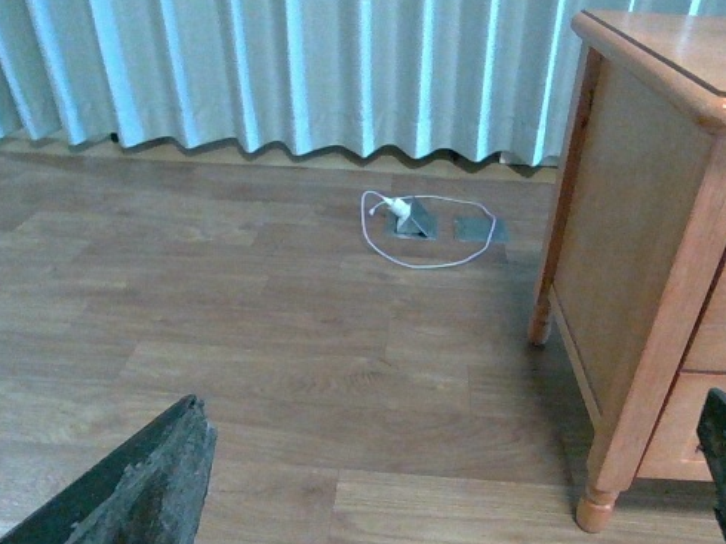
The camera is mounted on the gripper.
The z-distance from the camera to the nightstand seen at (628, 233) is 0.6 metres.
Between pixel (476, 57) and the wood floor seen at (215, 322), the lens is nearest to the wood floor seen at (215, 322).
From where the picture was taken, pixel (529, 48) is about 1.5 metres away.
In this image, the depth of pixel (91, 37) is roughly 1.5 metres.
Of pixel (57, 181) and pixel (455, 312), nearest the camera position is pixel (455, 312).
